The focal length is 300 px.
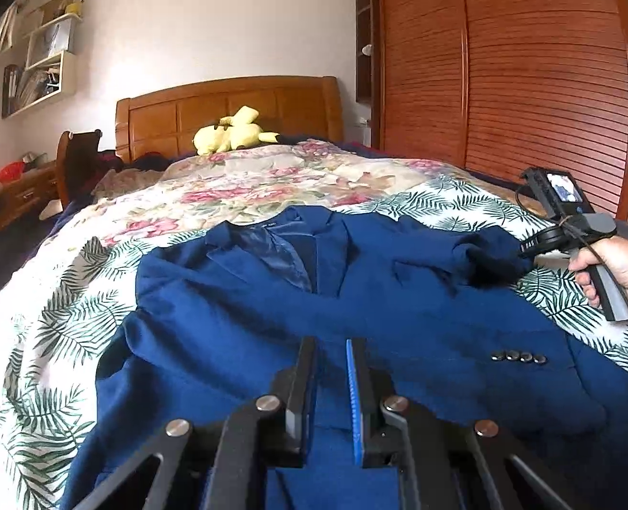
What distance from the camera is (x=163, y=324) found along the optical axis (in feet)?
0.89

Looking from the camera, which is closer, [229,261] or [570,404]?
[570,404]

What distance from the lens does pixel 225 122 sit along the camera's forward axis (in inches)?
60.74

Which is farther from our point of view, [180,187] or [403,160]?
[180,187]

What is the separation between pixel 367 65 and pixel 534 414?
6.848ft

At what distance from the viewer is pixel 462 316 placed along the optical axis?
275mm

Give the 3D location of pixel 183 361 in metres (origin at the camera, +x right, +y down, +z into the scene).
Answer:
(-0.116, 0.092, 0.229)

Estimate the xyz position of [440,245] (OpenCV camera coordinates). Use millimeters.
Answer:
(179, -14, 389)

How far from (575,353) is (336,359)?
24.3 centimetres

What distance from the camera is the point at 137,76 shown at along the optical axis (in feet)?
4.53

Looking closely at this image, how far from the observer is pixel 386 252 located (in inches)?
16.62

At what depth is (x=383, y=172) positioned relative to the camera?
2.908 ft

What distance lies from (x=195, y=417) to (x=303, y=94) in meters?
1.94

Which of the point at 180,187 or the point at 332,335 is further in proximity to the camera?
the point at 180,187

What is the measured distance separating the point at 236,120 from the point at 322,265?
1460mm

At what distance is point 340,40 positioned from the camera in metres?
1.70

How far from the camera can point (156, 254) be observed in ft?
1.39

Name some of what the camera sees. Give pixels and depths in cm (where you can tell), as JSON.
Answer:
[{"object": "leaf-print bedcover", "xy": [50, 335]}, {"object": "dark blue suit jacket", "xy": [385, 335], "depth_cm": 26.5}, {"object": "wooden headboard", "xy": [222, 106], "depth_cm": 158.5}, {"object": "yellow plush toy", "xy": [232, 137], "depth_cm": 149.5}, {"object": "slatted wooden wardrobe", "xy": [529, 72], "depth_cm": 61.1}]
